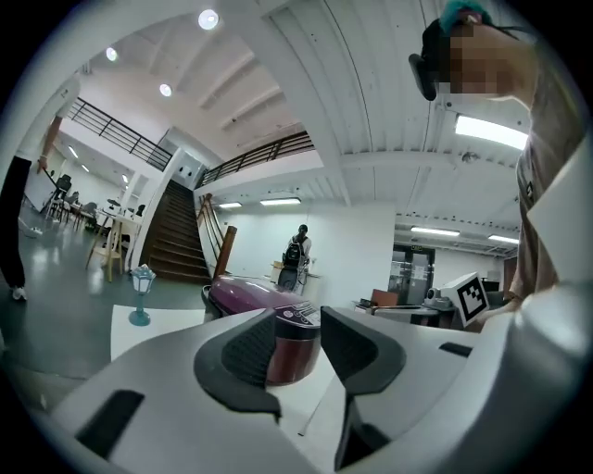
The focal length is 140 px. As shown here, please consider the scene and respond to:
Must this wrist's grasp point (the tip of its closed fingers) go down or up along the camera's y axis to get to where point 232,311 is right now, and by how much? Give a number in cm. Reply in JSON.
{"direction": "down", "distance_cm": 10.9}

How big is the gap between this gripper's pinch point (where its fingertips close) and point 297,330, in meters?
0.189

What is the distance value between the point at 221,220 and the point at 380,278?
18.850 ft

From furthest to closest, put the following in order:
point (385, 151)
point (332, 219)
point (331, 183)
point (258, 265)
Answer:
point (258, 265)
point (332, 219)
point (331, 183)
point (385, 151)

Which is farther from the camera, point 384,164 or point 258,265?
point 258,265

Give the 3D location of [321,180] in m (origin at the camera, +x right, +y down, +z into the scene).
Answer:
(0.525, -1.208, 2.714)

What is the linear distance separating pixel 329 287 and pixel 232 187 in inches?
134.17

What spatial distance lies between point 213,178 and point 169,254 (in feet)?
12.118

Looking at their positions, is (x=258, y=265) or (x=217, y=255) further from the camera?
(x=258, y=265)

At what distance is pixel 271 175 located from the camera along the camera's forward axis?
2.578m

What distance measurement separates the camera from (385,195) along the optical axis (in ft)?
8.454

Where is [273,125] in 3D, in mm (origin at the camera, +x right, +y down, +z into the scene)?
(-974, -4934, 5057)

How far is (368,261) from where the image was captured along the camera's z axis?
255.8 centimetres

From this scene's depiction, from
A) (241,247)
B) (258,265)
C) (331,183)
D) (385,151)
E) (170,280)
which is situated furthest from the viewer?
(241,247)

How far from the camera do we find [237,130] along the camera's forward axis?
5532 mm

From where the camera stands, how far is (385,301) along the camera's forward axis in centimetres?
210.3

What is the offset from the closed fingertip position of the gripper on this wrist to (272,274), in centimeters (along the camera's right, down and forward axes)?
(-49.6, 69.0, 273.9)

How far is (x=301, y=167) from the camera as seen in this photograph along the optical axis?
224.6 cm

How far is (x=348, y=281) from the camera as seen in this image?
8.580 ft

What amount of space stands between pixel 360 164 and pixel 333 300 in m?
2.499

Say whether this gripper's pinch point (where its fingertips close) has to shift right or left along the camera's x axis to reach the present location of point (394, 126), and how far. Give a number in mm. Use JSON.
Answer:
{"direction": "right", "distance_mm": 1182}

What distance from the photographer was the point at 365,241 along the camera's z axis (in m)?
2.684

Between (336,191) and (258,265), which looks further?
(258,265)

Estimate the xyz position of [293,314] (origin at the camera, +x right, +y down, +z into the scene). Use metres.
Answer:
(-0.007, 0.164, 0.283)

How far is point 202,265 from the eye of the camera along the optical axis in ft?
8.950

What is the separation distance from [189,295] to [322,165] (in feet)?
9.337

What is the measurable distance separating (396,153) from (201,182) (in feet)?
22.265
